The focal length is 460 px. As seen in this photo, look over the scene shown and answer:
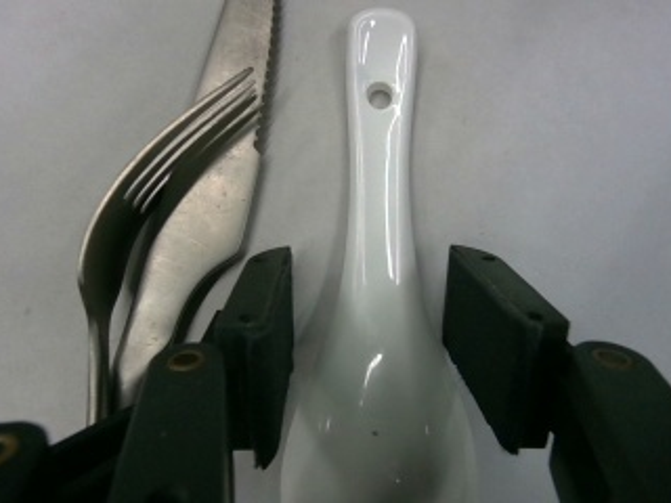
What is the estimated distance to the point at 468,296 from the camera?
0.084 m

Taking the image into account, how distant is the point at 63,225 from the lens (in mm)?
113

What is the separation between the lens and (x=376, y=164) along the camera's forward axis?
110 millimetres

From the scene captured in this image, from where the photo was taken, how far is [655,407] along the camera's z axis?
5.6 cm

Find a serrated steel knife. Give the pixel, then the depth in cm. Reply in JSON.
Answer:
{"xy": [204, 210], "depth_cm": 10.9}

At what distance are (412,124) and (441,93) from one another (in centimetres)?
1.2

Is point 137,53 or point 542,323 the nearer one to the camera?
point 542,323

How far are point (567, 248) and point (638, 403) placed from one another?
2.56 inches

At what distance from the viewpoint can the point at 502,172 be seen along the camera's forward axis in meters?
0.117

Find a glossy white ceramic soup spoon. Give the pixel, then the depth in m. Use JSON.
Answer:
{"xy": [382, 315], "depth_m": 0.099}

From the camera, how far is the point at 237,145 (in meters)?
0.112

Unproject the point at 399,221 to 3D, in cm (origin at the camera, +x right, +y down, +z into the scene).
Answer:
(1.5, -0.7, 11.0)

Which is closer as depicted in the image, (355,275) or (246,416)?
(246,416)

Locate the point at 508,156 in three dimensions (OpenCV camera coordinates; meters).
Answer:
(0.045, -0.025, 0.117)

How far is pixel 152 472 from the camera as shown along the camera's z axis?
4.7 cm

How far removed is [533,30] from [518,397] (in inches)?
3.94

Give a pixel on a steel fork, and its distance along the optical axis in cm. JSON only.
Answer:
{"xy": [152, 198], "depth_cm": 10.5}

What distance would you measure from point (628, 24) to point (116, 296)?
15.0 centimetres

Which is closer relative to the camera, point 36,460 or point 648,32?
point 36,460

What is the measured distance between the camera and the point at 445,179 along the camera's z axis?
0.116m
